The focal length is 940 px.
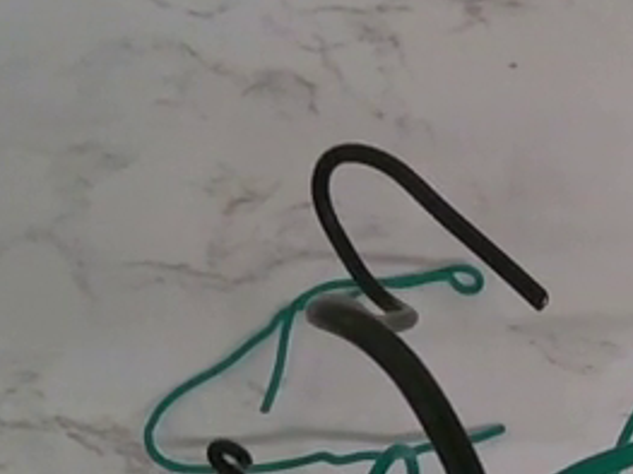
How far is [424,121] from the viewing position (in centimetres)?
31.8

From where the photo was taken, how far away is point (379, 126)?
31.9 cm

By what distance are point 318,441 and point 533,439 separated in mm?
67

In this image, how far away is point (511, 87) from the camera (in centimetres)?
31.8

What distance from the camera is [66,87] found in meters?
0.334

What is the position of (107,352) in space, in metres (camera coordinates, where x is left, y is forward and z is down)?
(0.064, 0.309, 0.037)

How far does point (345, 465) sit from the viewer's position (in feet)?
0.952

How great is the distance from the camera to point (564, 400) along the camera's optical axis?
288mm

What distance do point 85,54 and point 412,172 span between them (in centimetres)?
11.6

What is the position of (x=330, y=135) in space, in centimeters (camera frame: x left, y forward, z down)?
(-0.6, 32.0, -3.3)

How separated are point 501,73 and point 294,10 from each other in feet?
0.241

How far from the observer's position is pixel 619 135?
0.309 metres

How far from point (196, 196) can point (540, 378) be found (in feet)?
0.414

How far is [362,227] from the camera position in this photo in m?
0.310

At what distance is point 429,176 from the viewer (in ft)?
1.025

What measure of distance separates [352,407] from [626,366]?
89mm

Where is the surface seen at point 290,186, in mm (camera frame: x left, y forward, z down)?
(8, 317, -16)

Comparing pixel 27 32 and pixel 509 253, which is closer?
pixel 509 253

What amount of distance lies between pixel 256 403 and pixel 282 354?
0.017m
